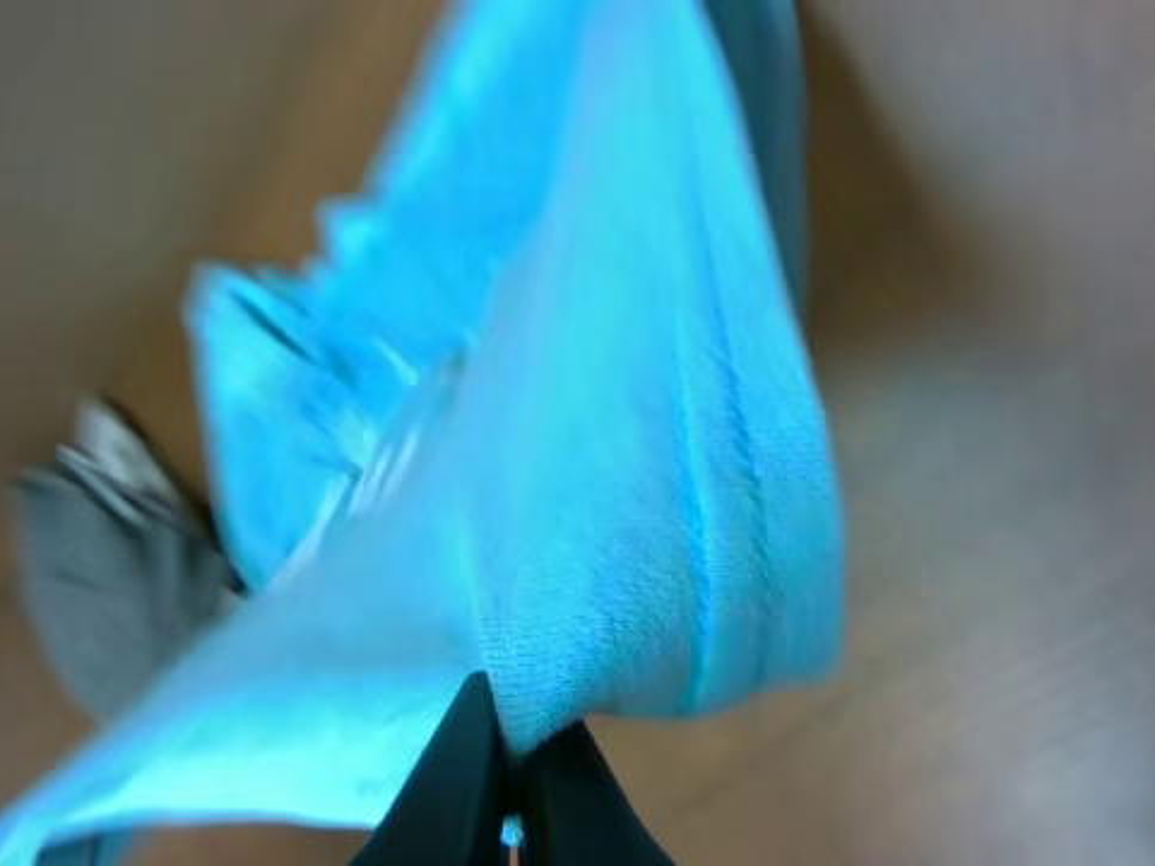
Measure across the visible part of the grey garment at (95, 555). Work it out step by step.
Real size ~ 23.6 cm
Endpoints: (32, 469), (172, 659)
Apparent size = sqrt((172 - 32)**2 + (659 - 469)**2) = 236 px
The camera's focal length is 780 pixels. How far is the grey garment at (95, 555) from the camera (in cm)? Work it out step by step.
Distance from the camera = focal length * real size / apparent size = 780 * 23.6 / 236 = 78.0 cm
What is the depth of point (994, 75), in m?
0.339
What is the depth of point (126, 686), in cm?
78.2
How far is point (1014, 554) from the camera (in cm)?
36.7
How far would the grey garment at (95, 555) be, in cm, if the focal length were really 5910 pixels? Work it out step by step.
Distance from the camera = focal length * real size / apparent size = 5910 * 23.6 / 236 = 591.0 cm
